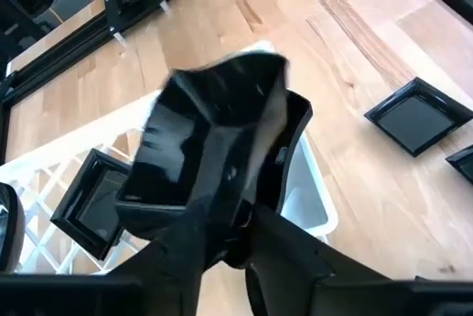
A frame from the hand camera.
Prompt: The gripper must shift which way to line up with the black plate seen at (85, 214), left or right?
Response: Left

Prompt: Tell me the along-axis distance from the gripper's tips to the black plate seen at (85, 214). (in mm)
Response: Roughly 96 mm

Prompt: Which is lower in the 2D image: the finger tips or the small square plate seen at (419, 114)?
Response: The finger tips

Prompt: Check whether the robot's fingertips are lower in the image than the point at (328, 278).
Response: No

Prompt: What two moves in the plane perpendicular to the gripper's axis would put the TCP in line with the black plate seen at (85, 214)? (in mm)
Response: 96 mm left, 51 mm down

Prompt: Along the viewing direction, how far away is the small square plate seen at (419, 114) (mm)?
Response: Roughly 283 mm

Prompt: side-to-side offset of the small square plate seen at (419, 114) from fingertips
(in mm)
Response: 199 mm right

